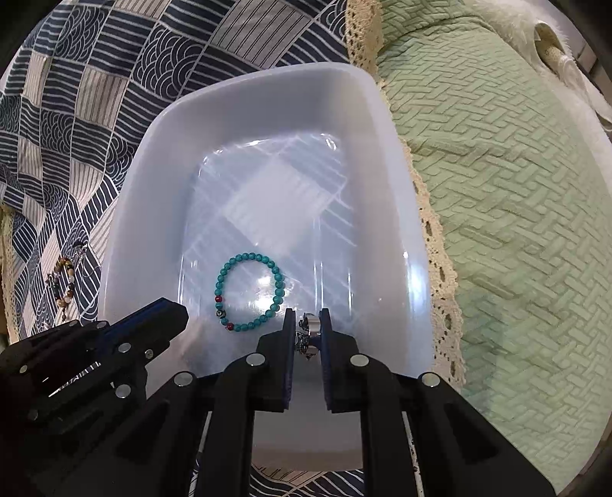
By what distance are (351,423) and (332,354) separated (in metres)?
0.103

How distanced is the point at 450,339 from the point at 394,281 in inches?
2.59

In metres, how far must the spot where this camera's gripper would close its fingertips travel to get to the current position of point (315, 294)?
0.047

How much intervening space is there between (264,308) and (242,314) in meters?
0.019

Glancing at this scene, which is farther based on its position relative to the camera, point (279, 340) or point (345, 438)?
point (345, 438)

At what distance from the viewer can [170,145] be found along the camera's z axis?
19.1 cm

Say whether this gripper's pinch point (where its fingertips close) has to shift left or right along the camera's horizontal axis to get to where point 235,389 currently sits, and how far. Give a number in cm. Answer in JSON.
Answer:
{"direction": "left", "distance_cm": 2.4}

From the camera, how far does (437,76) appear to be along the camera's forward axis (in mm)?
142

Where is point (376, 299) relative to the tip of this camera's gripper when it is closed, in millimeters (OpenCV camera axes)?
(41, -10, 2)

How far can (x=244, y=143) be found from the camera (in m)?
0.229

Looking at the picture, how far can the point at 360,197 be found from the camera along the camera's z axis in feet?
0.557

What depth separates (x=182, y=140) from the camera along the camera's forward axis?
0.664 feet

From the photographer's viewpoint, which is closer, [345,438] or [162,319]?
[162,319]

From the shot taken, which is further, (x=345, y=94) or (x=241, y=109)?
(x=241, y=109)

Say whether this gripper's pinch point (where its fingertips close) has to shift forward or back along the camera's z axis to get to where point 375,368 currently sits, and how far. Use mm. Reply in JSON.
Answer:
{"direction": "back", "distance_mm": 53}

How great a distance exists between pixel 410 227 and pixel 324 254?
8.4 cm

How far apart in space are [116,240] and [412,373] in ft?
0.702

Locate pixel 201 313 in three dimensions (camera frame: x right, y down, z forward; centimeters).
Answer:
(-8.8, 5.1, 18.5)

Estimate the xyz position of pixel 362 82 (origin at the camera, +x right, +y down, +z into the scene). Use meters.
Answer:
(0.046, -0.135, 0.146)

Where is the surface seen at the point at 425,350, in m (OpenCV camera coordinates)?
(0.056, 0.044, 0.092)

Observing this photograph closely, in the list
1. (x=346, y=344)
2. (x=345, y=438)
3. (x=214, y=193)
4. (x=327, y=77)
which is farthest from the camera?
(x=214, y=193)

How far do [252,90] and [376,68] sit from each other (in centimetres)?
12.2

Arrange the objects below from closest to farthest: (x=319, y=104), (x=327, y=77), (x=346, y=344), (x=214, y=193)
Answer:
(x=346, y=344) < (x=327, y=77) < (x=319, y=104) < (x=214, y=193)

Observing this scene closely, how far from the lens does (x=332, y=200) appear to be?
195 mm

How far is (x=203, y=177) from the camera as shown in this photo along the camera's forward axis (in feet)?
0.736

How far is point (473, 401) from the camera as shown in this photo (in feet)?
0.337

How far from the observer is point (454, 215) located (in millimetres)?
136
